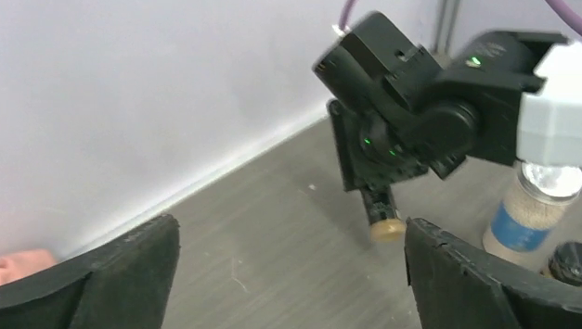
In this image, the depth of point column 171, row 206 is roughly sixty-one centimetres.
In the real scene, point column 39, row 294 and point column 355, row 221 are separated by fifty centimetres, point to point.
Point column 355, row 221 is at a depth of fifty-five centimetres.
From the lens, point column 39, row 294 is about seven centimetres away.
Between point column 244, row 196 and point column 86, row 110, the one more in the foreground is point column 86, row 110.
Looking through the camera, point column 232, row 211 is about fifty-nine centimetres away.
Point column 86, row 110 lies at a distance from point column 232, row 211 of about twenty-three centimetres.
